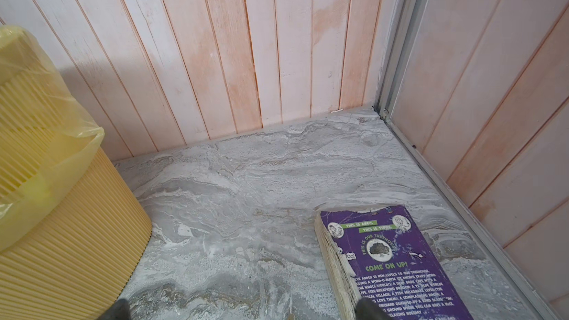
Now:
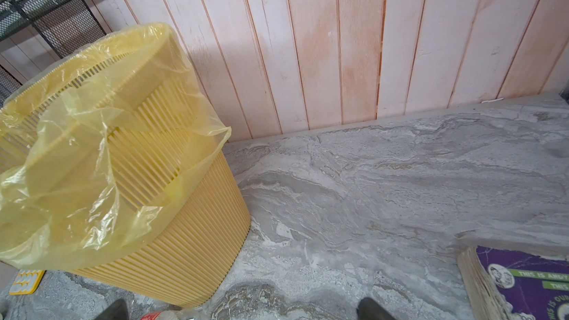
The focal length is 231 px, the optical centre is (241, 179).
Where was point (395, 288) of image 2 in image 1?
[273, 259]
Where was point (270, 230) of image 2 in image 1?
[172, 232]
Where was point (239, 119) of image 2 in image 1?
[141, 133]
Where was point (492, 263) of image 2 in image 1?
[330, 222]
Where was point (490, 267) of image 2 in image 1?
[329, 225]
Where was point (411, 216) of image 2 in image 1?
[285, 199]
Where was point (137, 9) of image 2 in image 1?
[5, 15]
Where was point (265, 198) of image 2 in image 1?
[167, 204]
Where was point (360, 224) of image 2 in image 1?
[249, 213]
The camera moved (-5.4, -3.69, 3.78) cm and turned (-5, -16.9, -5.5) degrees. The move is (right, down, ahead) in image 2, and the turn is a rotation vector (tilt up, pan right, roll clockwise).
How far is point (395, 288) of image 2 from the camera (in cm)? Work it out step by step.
Same point in image 1: (273, 259)
Lens distortion: small, but non-square pixels can throw off triangulation
Estimated depth ≈ 28.8 cm
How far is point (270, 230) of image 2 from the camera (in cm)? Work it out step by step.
Same point in image 1: (172, 232)
Lens distortion: small
Corrected for the turn = (172, 232) rotated by (5, 16.9, 5.5) degrees = (239, 206)
Shift in x = 239 − 270 = -31 px
Pixels from centre = 239 − 241 = -2 px
Depth = (focal length × move right − pixels from centre × move ahead) / shift = (231 × (-5.4) − (-2) × 3.78) / (-31) = (-1247.4 − (-7.56)) / (-31) = -1239.84 / (-31) = 40.0 cm
